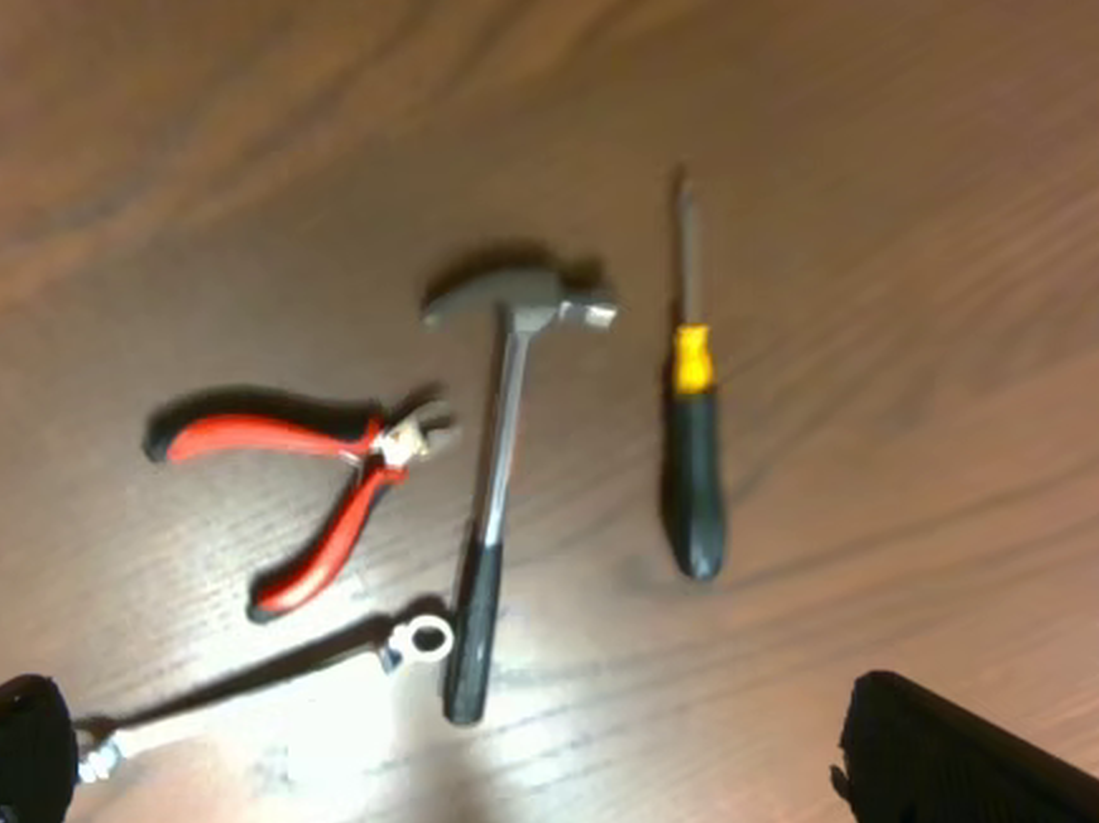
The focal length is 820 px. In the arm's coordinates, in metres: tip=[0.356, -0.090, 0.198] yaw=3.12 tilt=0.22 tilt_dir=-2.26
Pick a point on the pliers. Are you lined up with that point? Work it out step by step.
Pliers: at (380, 445)
Spot straight below the gripper: (368, 390)
Gap right in the image ~ 0.003 m
Gap up in the image ~ -0.018 m
Image right, in the arm's axes = (cos(yaw), sin(yaw)) = (cos(3.12), sin(3.12)) = (-1.000, 0.022)
Image up, in the arm's axes = (-sin(yaw), cos(yaw)) = (-0.022, -1.000)
Move = gap right * image right + gap up * image up = 0.003 * (-1.000, 0.022) + (-0.018) * (-0.022, -1.000) = (-0.003, 0.018) m
New position = tip + move = (0.356, -0.090) + (-0.003, 0.018) = (0.353, -0.072) m
Distance to move = sqrt((-0.003)**2 + 0.018**2) = 0.018 m
Lined up (within 0.02 m)? 0.018 < 0.02, so yes
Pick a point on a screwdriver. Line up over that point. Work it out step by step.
Screwdriver: at (693, 503)
Spot straight below the gripper: (368, 390)
Gap right in the image ~ 0.119 m
Gap up in the image ~ -0.042 m
Image right, in the arm's axes = (cos(yaw), sin(yaw)) = (cos(3.12), sin(3.12)) = (-1.000, 0.022)
Image up, in the arm's axes = (-sin(yaw), cos(yaw)) = (-0.022, -1.000)
Move = gap right * image right + gap up * image up = 0.119 * (-1.000, 0.022) + (-0.042) * (-0.022, -1.000) = (-0.118, 0.045) m
New position = tip + move = (0.356, -0.090) + (-0.118, 0.045) = (0.238, -0.045) m
Distance to move = sqrt((-0.118)**2 + 0.045**2) = 0.126 m
Lined up to begin with (within 0.02 m)? 0.126 >= 0.02, so no
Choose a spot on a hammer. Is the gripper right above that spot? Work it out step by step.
Hammer: at (531, 294)
Spot straight below the gripper: (368, 390)
Gap right in the image ~ 0.055 m
Gap up in the image ~ 0.035 m
Image right, in the arm's axes = (cos(yaw), sin(yaw)) = (cos(3.12), sin(3.12)) = (-1.000, 0.022)
Image up, in the arm's axes = (-sin(yaw), cos(yaw)) = (-0.022, -1.000)
Move = gap right * image right + gap up * image up = 0.055 * (-1.000, 0.022) + 0.035 * (-0.022, -1.000) = (-0.056, -0.034) m
New position = tip + move = (0.356, -0.090) + (-0.056, -0.034) = (0.300, -0.124) m
Distance to move = sqrt((-0.056)**2 + (-0.034)**2) = 0.066 m
Lined up (within 0.02 m)? 0.066 >= 0.02, so no
